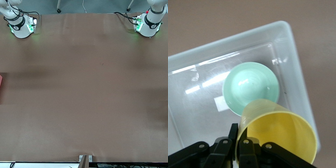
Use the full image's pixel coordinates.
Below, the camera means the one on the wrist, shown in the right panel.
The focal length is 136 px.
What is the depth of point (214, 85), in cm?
33.4
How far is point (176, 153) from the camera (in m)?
0.100
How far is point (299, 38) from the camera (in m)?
0.320
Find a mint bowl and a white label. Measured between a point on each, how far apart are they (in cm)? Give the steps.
Mint bowl: pixel (251, 86), depth ≈ 33.3 cm
White label: pixel (220, 104), depth ≈ 33.9 cm
Offset across the image ≈ 8.8 cm
Depth offset = 33.9 − 33.3 = 0.6 cm
Total distance = √(offset across the image² + depth offset²) = √(8.8² + 0.6²) = 8.8 cm
